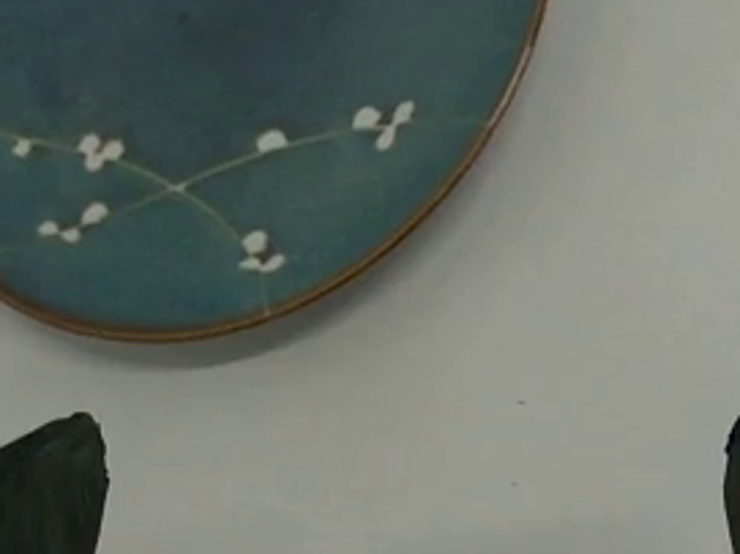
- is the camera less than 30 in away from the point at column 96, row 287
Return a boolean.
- True
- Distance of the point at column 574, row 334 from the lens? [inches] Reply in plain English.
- Looking through the camera, the point at column 574, row 334 is about 10.9 in away.
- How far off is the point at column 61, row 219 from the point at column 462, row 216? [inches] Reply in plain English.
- The distance from the point at column 462, row 216 to the point at column 61, row 219 is 4.8 in.
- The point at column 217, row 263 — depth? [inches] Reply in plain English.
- As far as I can tell, the point at column 217, row 263 is 11.9 in from the camera.
